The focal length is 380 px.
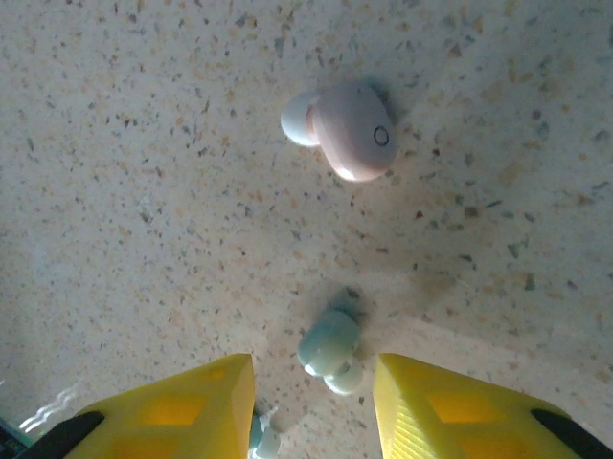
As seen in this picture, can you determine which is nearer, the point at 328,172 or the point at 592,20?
the point at 592,20

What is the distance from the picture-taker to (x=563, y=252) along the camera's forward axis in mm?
79

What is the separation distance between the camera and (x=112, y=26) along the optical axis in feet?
0.361

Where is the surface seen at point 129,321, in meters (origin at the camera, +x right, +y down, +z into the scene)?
(-0.083, 0.041, 0.175)

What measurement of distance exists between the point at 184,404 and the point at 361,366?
2.51 inches

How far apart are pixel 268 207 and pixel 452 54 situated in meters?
0.061

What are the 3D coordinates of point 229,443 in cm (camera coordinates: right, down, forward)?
(-1.5, 3.9, 6.9)

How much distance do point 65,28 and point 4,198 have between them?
108 millimetres

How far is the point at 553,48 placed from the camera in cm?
6.7

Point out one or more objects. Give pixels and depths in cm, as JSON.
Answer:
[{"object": "light teal earbud", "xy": [330, 349], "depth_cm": 10.8}, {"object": "pink earbud", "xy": [350, 129], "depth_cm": 7.6}]

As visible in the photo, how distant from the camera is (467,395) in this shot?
0.070m

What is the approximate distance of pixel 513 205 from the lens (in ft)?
0.263

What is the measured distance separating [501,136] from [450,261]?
31 millimetres

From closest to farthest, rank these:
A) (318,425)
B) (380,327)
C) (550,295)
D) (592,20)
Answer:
(592,20) < (550,295) < (380,327) < (318,425)

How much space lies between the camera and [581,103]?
0.068m

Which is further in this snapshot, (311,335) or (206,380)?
(311,335)

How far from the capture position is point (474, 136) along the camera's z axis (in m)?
0.078

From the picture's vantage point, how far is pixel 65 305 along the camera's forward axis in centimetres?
19.9
